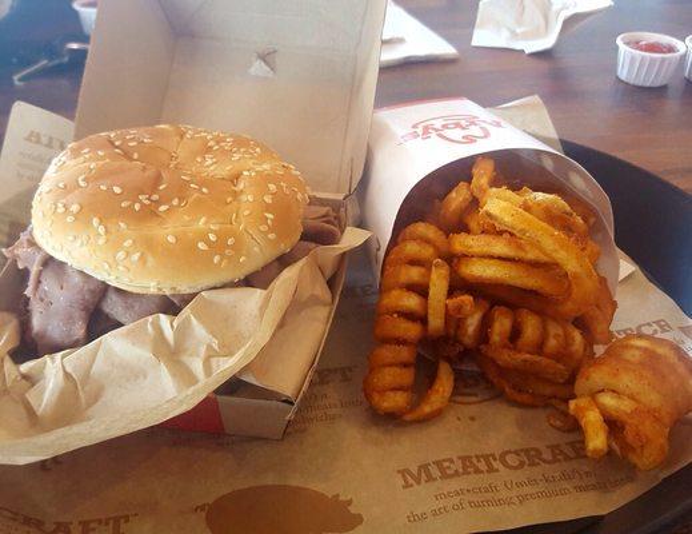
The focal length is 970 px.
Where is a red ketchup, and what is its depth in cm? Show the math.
Location: (652, 47)
Endpoints: (626, 43), (676, 50)
Size in the image = √((676 - 626)² + (50 - 43)²) = 50 px
Actual size ≈ 4.0 cm
Distance = focal length · actual size / size in the image = 970 · 4.0 / 50 = 77.6 cm
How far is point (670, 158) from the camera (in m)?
0.671
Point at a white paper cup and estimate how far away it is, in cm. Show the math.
Location: (647, 60)
Endpoints: (618, 60), (682, 58)
Size in the image = √((682 - 618)² + (60 - 58)²) = 64 px
Actual size ≈ 5.0 cm
Distance = focal length · actual size / size in the image = 970 · 5.0 / 64 = 75.8 cm
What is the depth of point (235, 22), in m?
0.634
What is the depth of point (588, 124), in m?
0.715
